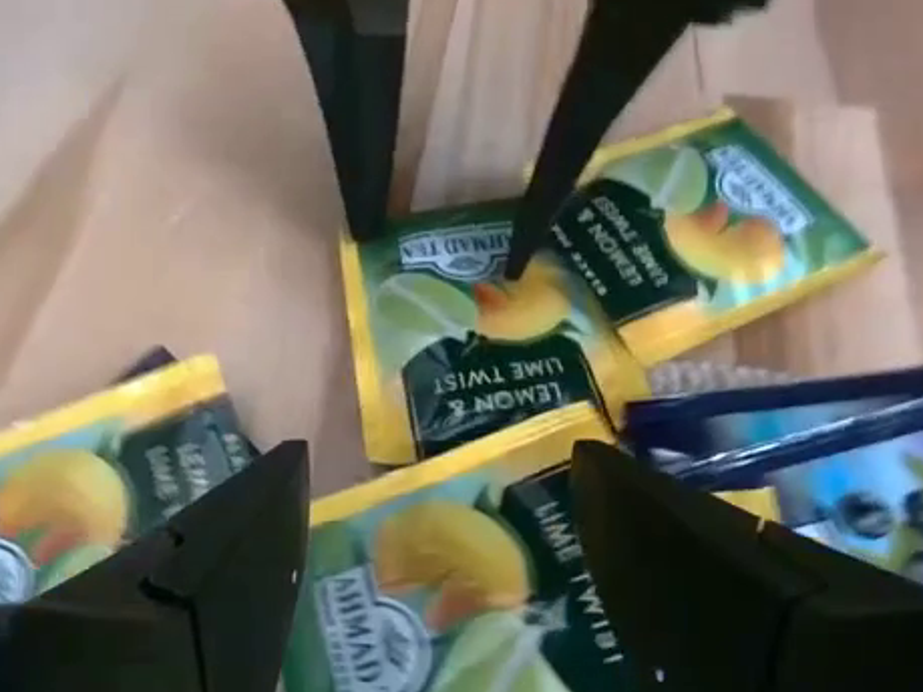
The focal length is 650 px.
To aim at the yellow-green lemon tea sachet at x=483, y=351, where should the TCP go, across and up or down?
Answer:
12mm right and 1mm up
gripper pushed 37mm where it points... still short of the yellow-green lemon tea sachet at x=483, y=351? Yes or no?
Answer:
yes
